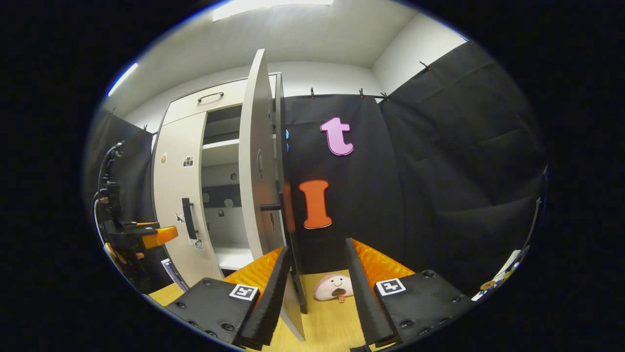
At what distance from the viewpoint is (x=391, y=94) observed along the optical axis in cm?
55.2

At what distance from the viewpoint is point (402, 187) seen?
0.56 m

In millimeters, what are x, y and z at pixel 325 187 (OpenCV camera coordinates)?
(41, 34, 558)

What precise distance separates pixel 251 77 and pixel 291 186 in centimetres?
45.9

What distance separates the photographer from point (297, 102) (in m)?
0.61

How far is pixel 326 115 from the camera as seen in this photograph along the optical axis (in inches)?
23.55

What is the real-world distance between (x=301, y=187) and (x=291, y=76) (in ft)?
3.36

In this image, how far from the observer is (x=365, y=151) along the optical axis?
22.86 inches

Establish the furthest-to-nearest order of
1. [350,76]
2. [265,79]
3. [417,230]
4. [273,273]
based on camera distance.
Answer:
[350,76] → [417,230] → [265,79] → [273,273]

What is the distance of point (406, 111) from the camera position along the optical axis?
49.1cm

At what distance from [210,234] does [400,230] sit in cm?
70.0

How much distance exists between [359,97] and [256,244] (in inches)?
30.22

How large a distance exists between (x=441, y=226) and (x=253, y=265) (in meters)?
0.57

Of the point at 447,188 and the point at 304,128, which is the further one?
the point at 304,128

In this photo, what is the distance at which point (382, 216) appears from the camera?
1.797 ft

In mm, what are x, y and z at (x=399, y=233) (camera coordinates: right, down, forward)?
(349, 249, 537)

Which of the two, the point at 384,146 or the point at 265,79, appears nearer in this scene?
the point at 265,79

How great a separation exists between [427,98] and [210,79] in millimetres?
1510

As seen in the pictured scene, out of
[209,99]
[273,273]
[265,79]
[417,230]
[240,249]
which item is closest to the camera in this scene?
[273,273]

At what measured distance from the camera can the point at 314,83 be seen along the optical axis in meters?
0.96

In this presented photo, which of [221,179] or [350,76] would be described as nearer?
[221,179]

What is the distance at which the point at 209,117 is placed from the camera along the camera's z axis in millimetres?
276

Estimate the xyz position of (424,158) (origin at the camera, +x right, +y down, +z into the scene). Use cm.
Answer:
(39.2, -8.5, 44.9)
